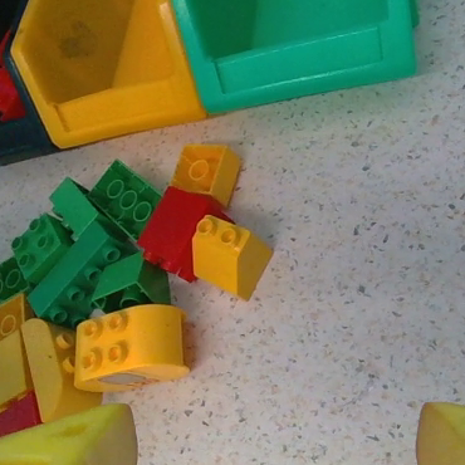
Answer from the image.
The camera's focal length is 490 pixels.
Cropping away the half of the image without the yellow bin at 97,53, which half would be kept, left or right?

Left.

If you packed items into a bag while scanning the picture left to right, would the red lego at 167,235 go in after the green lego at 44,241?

Yes.

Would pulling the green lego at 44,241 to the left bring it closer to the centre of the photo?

No.

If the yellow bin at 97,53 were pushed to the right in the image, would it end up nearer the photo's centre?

Yes.

